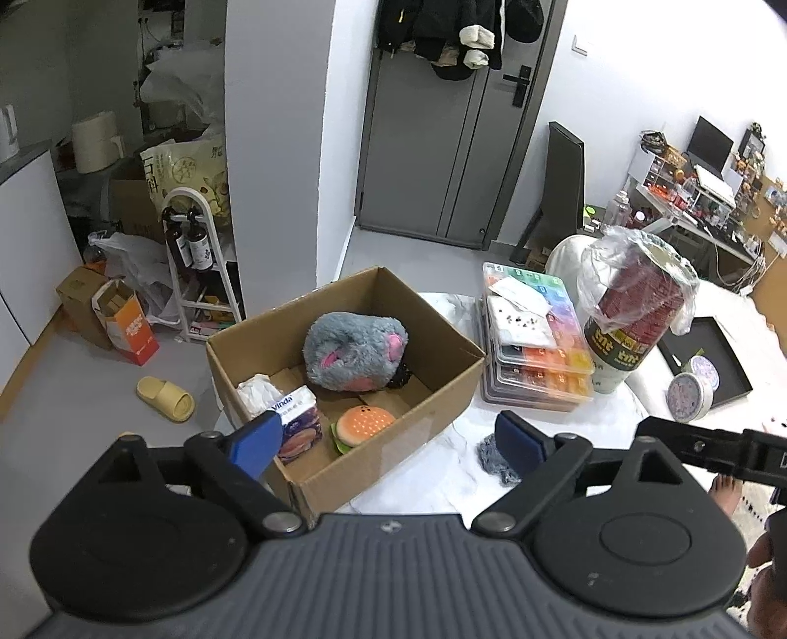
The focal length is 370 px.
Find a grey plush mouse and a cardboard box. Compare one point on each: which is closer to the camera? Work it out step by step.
Grey plush mouse: pixel (350, 351), depth ≈ 33.6 cm
Cardboard box: pixel (77, 289), depth ≈ 98.3 cm
Comparison: 33.6 < 98.3
Closer: grey plush mouse
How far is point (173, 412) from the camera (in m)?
0.996
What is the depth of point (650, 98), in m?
1.201
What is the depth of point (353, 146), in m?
1.364
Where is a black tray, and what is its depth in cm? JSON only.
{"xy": [689, 340], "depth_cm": 95.3}
